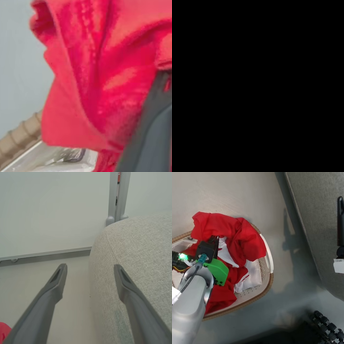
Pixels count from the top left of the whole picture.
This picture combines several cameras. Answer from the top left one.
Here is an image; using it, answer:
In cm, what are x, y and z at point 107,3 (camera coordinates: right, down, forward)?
(0.8, -3.3, 10.7)

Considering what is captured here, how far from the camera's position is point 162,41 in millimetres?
92

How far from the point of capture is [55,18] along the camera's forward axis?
0.098 m

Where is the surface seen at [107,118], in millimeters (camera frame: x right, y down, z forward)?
(8, 11, 98)

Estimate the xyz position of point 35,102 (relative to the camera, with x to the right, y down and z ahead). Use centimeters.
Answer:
(-4.9, 1.5, 31.2)

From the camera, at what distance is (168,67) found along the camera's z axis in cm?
9.0

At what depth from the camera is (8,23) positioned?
1.097 ft

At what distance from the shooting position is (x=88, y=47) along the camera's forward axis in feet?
0.333

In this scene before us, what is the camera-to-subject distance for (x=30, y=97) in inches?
12.33

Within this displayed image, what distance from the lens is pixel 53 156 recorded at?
172mm

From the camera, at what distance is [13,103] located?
316 mm

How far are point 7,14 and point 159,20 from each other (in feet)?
0.910

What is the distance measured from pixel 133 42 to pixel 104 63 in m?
0.013

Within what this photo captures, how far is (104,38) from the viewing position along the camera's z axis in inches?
4.08
